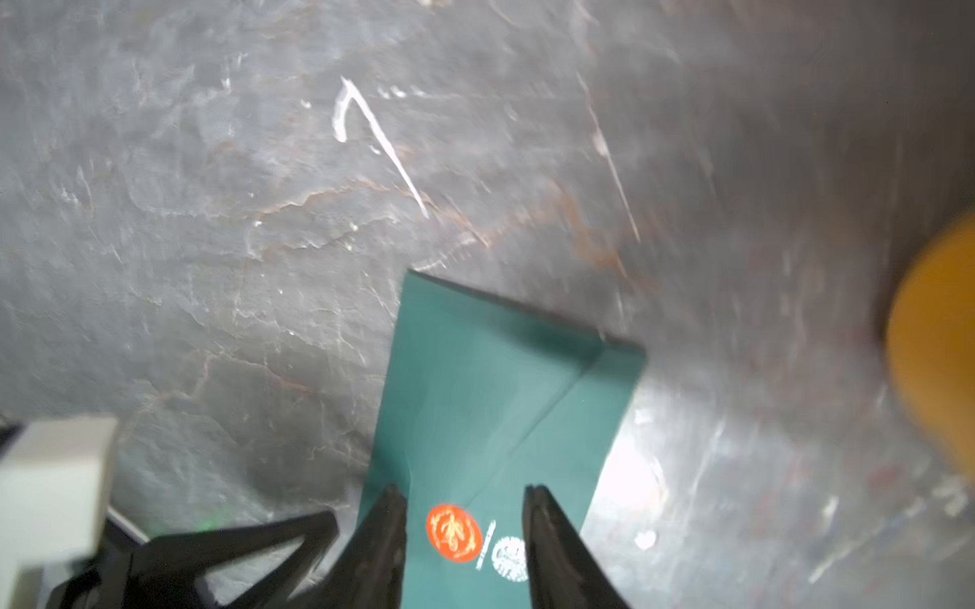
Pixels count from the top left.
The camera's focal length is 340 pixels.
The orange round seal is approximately three centimetres in width.
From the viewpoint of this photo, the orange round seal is seventeen centimetres away.
